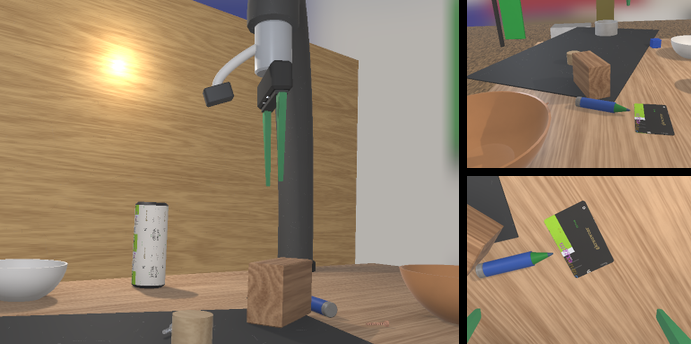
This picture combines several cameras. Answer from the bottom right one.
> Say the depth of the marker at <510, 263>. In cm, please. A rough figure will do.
29 centimeters
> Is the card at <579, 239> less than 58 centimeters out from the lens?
Yes
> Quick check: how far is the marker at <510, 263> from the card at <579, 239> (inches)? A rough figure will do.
3 inches
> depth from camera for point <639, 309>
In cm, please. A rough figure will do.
34 centimeters
